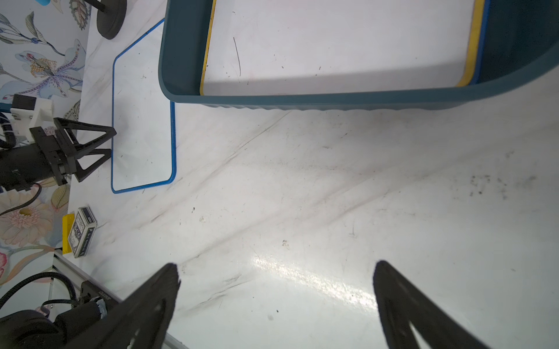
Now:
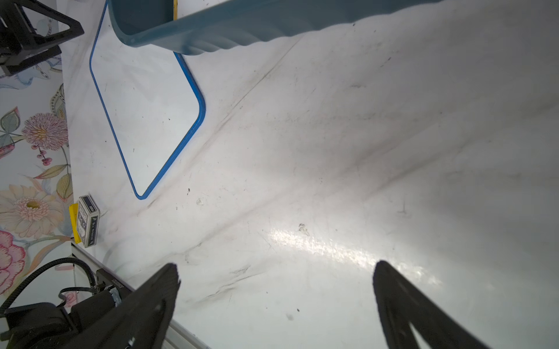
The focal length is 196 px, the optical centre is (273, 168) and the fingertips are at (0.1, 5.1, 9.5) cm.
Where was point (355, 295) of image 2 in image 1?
[320, 296]
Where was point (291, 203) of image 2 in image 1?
[277, 224]
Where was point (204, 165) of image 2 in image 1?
[210, 189]
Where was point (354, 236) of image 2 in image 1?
[321, 250]
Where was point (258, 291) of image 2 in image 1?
[246, 296]
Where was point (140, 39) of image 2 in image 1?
[183, 99]
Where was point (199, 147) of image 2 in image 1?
[208, 175]
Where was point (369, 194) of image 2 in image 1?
[332, 220]
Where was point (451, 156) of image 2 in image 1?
[380, 199]
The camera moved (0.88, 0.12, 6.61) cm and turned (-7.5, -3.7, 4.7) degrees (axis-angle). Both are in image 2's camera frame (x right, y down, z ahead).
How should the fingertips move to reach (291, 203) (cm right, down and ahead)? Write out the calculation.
Same point in image 1: (277, 224)
Lens distortion: small
Corrected for the turn = (277, 224) rotated by (7.5, 3.7, -4.7) degrees = (293, 196)
Parallax in y = 196 − 203 = -7 px, too small to triangulate
Estimated depth ≈ 17.9 cm
Right of the camera ≈ 1.6 cm
Down from the camera ≈ 3.0 cm
From the fingertips = (right, down, depth) − fingertips = (1.6, 3.0, 17.9) − (0.1, 5.1, 9.5) = (1.5, -2.1, 8.4) cm
Between the fingers? no
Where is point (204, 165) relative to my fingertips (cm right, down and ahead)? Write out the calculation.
Same point in image 1: (210, 189)
Lens distortion: small
Corrected for the turn = (210, 189) rotated by (7.5, 3.7, -4.7) degrees = (225, 168)
Parallax in x = 225 − 204 = 21 px
Pixels from centre = 225 − 273 = -48 px
Depth = (focal length × move right − pixels from centre × move ahead) / parallax = (196 × 0.88 − (-48) × 6.61) / 21 = (172.48 − (-317.28)) / 21 = 489.76 / 21 = 23.3 cm
Right of the camera = (x − centre x) × depth / focal length = (204 − 273) × 23.3 / 196 = -8.2 cm
Down from the camera = (y − centre y) × depth / focal length = (165 − 168) × 23.3 / 196 = -0.4 cm
From the fingertips = (right, down, depth) − fingertips = (-8.2, -0.4, 23.3) − (0.1, 5.1, 9.5) = (-8.3, -5.5, 13.8) cm
Between the fingers? no
